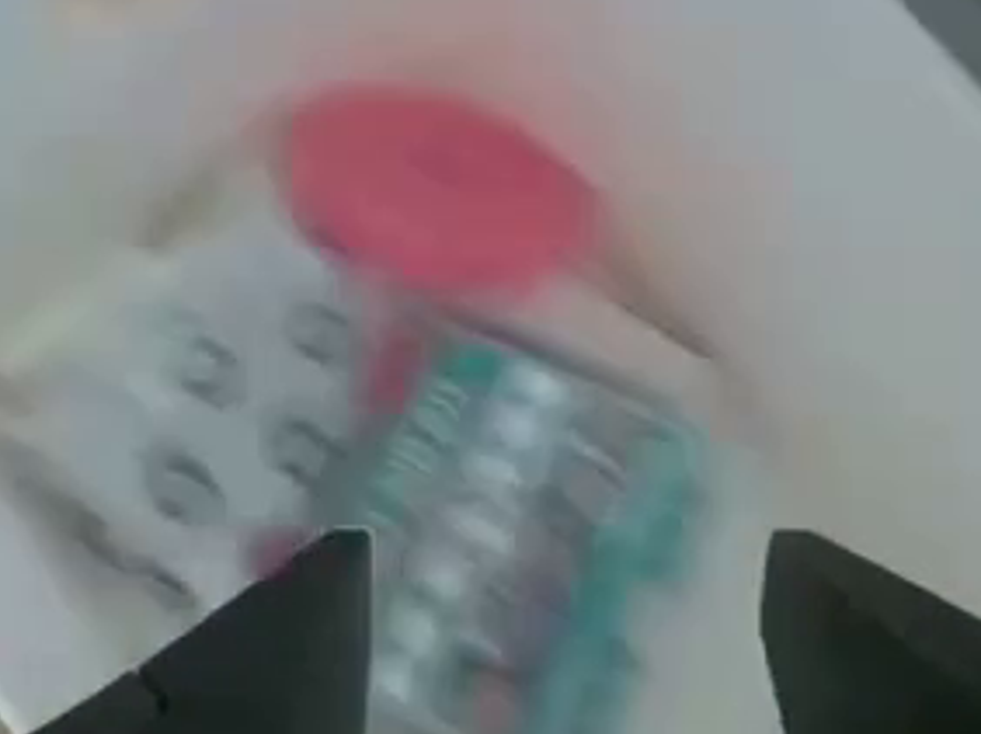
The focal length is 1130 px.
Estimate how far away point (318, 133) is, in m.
0.454
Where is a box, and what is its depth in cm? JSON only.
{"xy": [530, 527], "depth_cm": 43.5}
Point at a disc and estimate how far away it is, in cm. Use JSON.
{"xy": [433, 182], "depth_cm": 46.0}
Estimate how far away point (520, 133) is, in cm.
48.2
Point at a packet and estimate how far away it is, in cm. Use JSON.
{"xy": [175, 408], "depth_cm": 47.2}
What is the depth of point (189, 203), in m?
0.457
